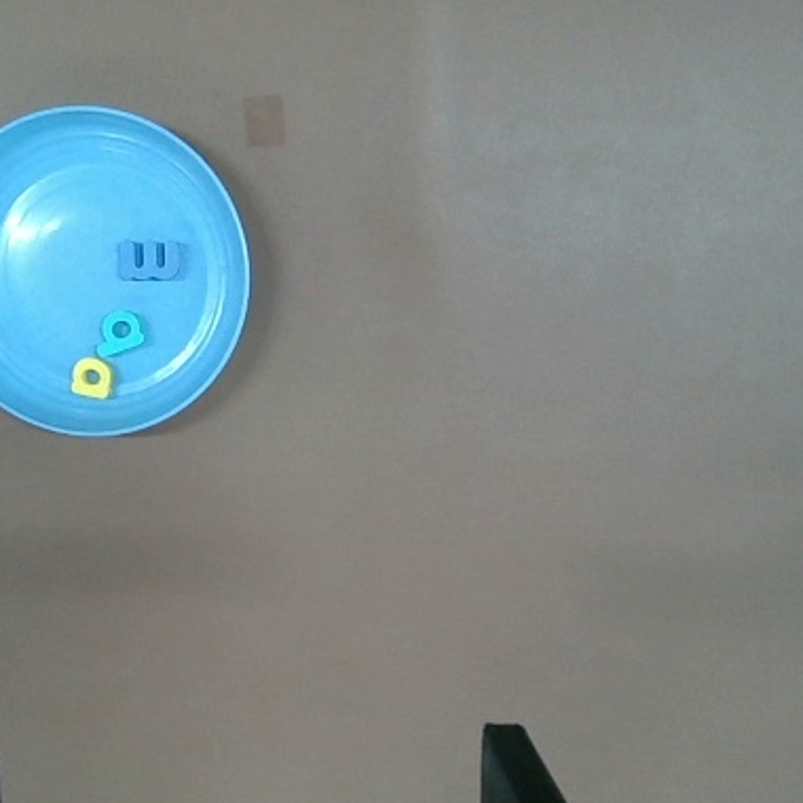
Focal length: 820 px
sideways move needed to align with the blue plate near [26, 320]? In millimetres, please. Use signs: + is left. 162
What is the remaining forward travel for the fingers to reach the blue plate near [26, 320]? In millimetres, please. 367
